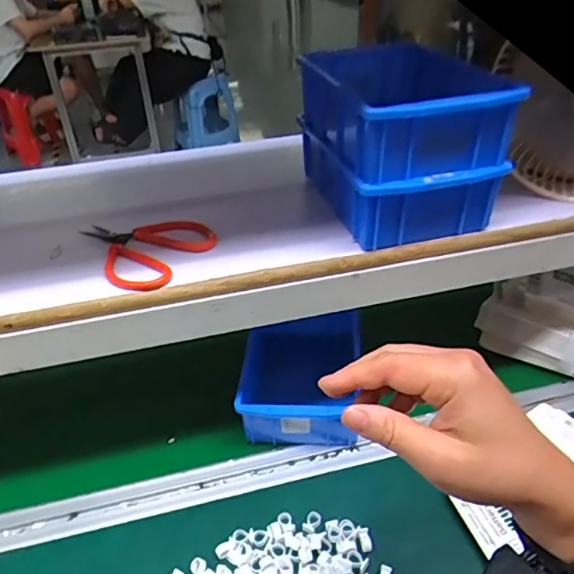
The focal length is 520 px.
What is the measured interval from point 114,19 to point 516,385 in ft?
8.595

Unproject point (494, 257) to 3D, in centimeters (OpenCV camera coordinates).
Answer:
(18.8, -2.7, 47.5)

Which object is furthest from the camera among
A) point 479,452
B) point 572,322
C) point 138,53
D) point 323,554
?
point 138,53

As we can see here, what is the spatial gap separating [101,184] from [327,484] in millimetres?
425

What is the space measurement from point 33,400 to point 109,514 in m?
0.379

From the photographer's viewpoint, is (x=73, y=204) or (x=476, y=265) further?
(x=73, y=204)

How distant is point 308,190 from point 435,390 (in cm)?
33.4

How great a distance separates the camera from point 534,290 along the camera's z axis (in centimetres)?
59.3

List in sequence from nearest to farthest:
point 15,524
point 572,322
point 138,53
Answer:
point 15,524 → point 572,322 → point 138,53

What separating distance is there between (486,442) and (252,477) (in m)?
0.327

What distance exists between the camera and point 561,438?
0.542 meters

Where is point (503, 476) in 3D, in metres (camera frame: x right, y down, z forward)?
(0.109, 0.095, 0.263)

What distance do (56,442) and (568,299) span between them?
766mm

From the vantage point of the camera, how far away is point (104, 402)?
0.826 metres

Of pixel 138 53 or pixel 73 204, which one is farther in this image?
pixel 138 53

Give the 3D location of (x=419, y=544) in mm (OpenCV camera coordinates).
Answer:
(116, 225, 456)

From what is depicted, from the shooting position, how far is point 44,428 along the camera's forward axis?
82.9cm

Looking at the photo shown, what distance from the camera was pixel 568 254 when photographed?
0.491 meters

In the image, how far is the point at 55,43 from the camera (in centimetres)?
248.6

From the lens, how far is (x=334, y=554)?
454mm

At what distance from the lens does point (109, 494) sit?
1.719 ft

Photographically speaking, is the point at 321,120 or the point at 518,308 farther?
the point at 518,308

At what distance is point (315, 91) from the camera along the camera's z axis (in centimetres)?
47.6
